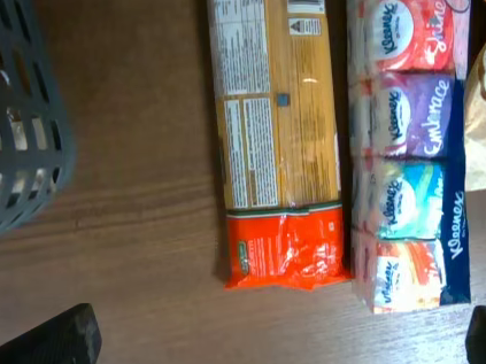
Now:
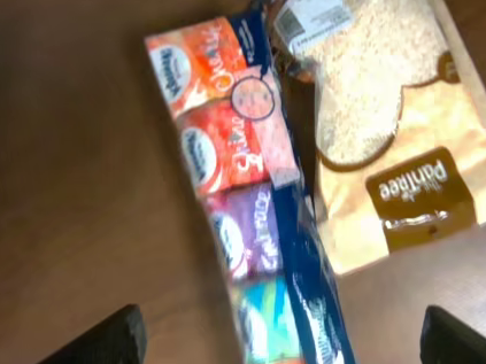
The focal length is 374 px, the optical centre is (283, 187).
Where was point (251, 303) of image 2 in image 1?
[407, 179]
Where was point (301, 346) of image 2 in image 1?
[441, 228]
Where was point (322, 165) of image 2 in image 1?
[479, 85]
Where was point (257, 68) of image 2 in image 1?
out of view
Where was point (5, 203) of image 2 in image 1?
[149, 15]
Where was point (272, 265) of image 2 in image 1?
[432, 151]
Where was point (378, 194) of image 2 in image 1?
out of view
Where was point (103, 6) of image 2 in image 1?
out of view
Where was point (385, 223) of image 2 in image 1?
out of view
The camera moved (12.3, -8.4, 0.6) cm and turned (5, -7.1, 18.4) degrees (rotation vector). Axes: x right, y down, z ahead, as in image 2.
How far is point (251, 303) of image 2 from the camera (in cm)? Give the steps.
In image 1: (407, 179)
Lens distortion: small
Corrected for the turn = (407, 179) rotated by (-5, 7.1, -18.4) degrees = (456, 163)
Disparity in x = 456 − 251 = 205 px
Pixels from centre = 456 − 283 = 173 px
Depth = (focal length × move right − pixels from centre × move ahead) ÷ disparity = (374 × 12.3 − 173 × 0.6) ÷ 205 = (4600.2 − 103.8) ÷ 205 = 4496.4 ÷ 205 = 21.9 cm
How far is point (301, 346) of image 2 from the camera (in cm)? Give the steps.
In image 1: (441, 228)
Lens distortion: small
Corrected for the turn = (441, 228) rotated by (-5, 7.1, -18.4) degrees = (511, 201)
Disparity in x = 511 − 301 = 210 px
Pixels from centre = 511 − 283 = 228 px
Depth = (focal length × move right − pixels from centre × move ahead) ÷ disparity = (374 × 12.3 − 228 × 0.6) ÷ 210 = (4600.2 − 136.8) ÷ 210 = 4463.4 ÷ 210 = 21.3 cm
